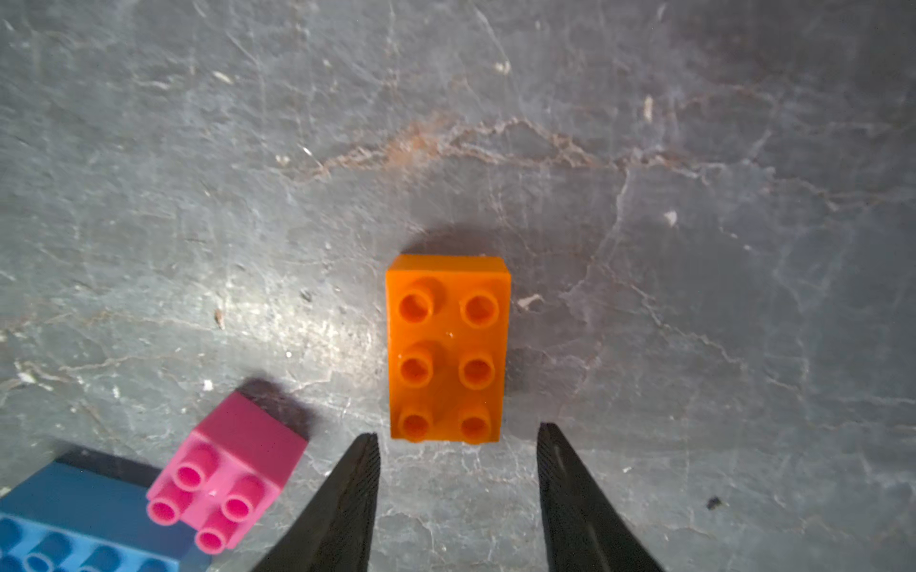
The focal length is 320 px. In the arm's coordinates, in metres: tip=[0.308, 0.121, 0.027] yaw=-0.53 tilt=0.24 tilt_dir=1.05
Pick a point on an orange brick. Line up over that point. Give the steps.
Orange brick: pixel (448, 347)
Where the gripper would land: (452, 417)
Gap right in the image: about -0.001 m
Gap up in the image: about 0.035 m
Image right, in the arm's axes = (cos(yaw), sin(yaw)) = (cos(-0.53), sin(-0.53)) = (0.863, -0.506)
Image up, in the arm's axes = (-sin(yaw), cos(yaw)) = (0.506, 0.863)
Move = gap right * image right + gap up * image up = -0.001 * (0.863, -0.506) + 0.035 * (0.506, 0.863) = (0.017, 0.031) m
New position = tip + move = (0.308, 0.121) + (0.017, 0.031) = (0.325, 0.152) m
Distance to move = sqrt(0.017^2 + 0.031^2) = 0.035 m
Lined up before the move (within 0.02 m)? 0.035 >= 0.02, so no
